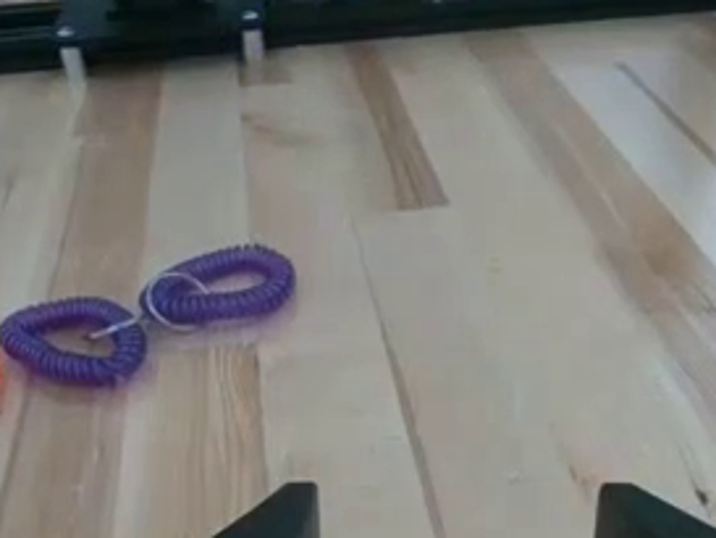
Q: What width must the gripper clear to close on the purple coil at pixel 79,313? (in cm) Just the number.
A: 5.3
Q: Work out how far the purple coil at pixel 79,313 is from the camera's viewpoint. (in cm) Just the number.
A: 31.3
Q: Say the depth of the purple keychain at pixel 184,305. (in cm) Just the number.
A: 31.4
